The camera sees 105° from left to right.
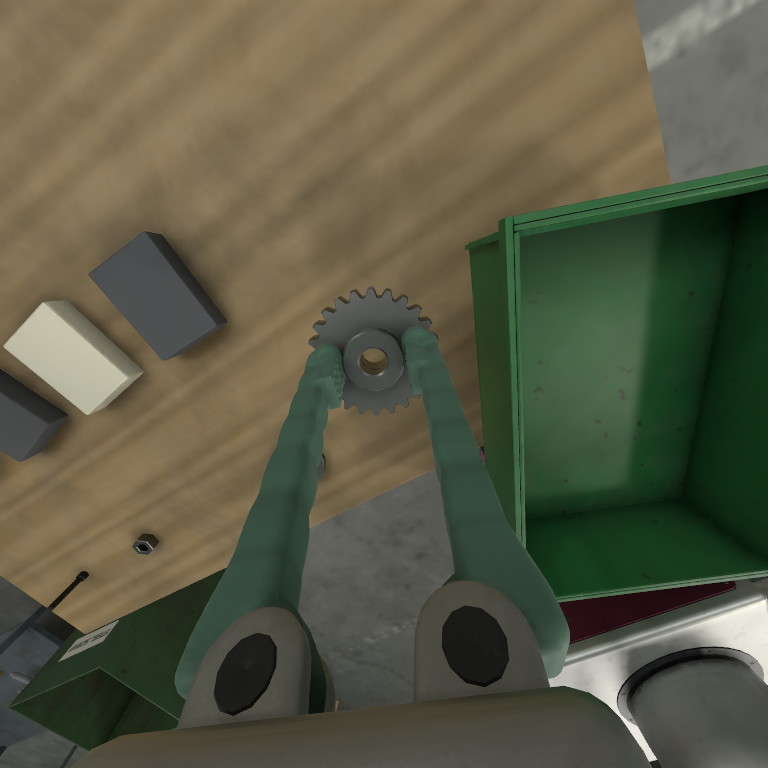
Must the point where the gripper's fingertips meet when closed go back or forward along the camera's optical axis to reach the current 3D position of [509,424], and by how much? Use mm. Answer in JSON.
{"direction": "forward", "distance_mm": 57}

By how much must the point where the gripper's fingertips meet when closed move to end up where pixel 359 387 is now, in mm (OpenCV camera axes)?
(-8, 18, 1)

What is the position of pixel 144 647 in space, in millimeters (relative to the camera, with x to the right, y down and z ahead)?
(-953, 1048, 1171)

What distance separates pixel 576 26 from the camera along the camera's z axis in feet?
0.943

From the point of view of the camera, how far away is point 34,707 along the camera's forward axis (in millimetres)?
1173

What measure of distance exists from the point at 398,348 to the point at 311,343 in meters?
0.053

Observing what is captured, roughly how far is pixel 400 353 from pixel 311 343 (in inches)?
2.12

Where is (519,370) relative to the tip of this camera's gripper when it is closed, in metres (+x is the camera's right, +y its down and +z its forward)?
(0.103, 0.006, 0.036)

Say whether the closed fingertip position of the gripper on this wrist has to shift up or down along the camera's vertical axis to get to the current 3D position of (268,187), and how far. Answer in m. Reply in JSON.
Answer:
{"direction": "up", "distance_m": 0.206}

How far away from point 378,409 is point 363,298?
0.070m

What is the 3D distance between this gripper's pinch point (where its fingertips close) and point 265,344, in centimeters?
27.1

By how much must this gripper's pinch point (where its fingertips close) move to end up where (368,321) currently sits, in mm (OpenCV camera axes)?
(-3, -20, -2)

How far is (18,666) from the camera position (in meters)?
1.522

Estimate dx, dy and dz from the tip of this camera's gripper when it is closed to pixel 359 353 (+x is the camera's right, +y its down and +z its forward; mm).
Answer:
(-7, -1, -7)

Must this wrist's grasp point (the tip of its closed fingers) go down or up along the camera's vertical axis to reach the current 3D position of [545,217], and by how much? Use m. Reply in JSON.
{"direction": "up", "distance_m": 0.084}

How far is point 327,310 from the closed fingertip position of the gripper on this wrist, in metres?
0.037

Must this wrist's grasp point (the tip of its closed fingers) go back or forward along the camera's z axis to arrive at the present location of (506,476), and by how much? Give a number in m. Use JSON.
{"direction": "forward", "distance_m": 0.104}

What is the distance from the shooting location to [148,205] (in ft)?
1.108

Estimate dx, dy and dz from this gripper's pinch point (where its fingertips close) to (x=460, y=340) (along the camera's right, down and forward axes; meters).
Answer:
(0.109, -0.042, 0.221)

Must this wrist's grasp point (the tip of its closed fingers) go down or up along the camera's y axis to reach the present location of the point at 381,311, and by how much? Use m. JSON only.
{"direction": "up", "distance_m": 0.026}
